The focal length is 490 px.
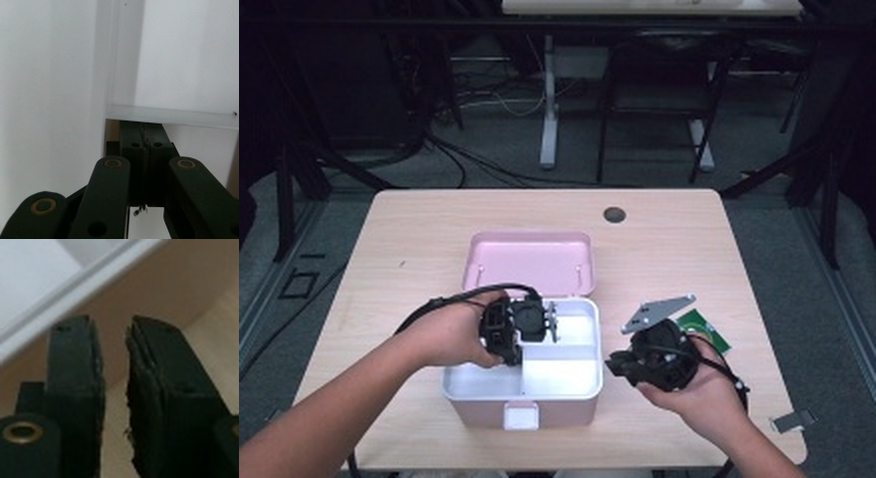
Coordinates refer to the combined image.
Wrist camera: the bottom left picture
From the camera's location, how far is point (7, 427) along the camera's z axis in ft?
0.24

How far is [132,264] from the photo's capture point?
0.12m

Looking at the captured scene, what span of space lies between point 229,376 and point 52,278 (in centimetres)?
12.7

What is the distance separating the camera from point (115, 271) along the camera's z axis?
4.05 inches

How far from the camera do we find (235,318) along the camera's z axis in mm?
249

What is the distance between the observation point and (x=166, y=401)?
7.7 cm

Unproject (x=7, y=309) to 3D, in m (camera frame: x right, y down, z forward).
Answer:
(-0.033, -0.014, 0.139)

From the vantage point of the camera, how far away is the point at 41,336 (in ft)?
0.31

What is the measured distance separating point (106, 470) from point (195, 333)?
0.261 feet

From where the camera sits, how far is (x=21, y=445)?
0.224 feet

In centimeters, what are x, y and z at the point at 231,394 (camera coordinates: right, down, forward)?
(5.2, 1.6, 23.8)

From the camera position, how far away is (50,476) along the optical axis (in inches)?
2.48

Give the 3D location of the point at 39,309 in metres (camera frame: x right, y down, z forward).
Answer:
(-0.016, -0.010, 0.094)

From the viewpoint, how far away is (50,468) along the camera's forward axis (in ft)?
0.21
